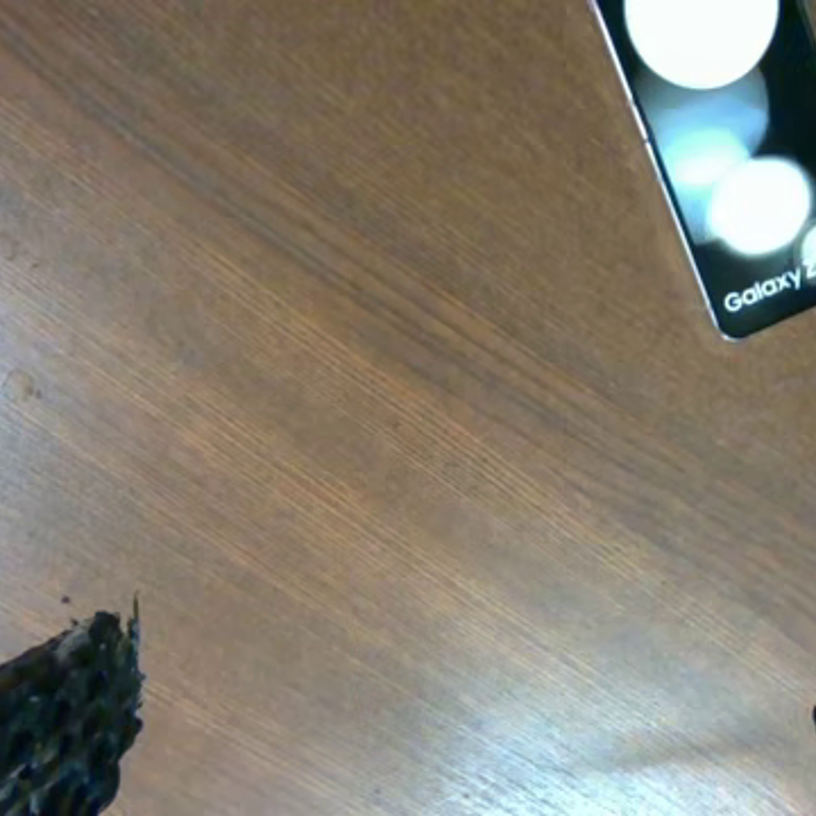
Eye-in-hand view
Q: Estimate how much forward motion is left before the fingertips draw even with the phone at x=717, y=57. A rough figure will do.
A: 22 centimeters.
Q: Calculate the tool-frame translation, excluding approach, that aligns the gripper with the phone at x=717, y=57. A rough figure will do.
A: 8 centimeters to the right / 7 centimeters up.
